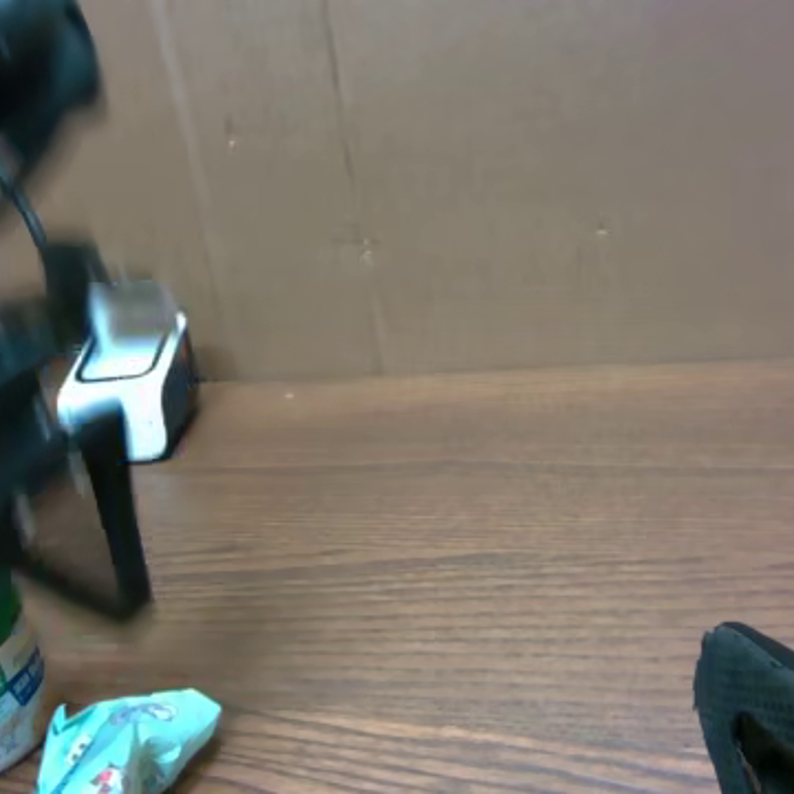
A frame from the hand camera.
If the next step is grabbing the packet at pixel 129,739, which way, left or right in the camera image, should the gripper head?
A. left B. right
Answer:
A. left
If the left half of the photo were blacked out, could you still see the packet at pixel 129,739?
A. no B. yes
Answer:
A. no
